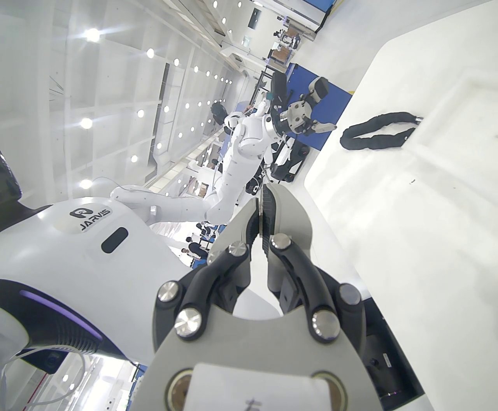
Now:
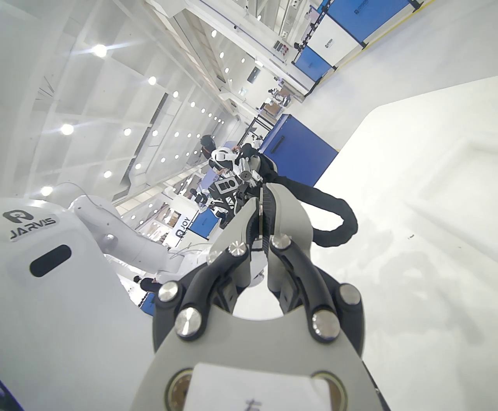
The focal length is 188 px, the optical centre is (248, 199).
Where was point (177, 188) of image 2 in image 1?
[200, 160]
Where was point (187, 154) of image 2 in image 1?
[202, 124]
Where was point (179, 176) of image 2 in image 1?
[199, 148]
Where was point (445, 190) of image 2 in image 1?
[447, 132]
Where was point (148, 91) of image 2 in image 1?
[149, 65]
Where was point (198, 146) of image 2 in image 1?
[210, 115]
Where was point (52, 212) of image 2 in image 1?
[104, 204]
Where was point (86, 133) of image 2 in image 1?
[104, 123]
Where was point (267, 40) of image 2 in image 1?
out of view
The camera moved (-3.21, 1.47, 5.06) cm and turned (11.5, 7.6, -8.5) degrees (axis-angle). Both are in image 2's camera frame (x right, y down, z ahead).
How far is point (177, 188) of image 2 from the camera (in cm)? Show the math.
Same point in image 1: (200, 160)
Lens distortion: small
Without the rotation = (200, 160) rotated by (-11.5, -7.6, 8.5) degrees = (178, 189)
Parallax in x = 178 - 177 = 1 px, too small to triangulate
Depth ≈ 594.2 cm
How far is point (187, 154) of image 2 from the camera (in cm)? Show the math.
Same point in image 1: (202, 124)
Lens distortion: small
Without the rotation = (202, 124) rotated by (-11.5, -7.6, 8.5) degrees = (187, 155)
Parallax in y = 155 - 154 = 1 px, too small to triangulate
Depth ≈ 620.8 cm
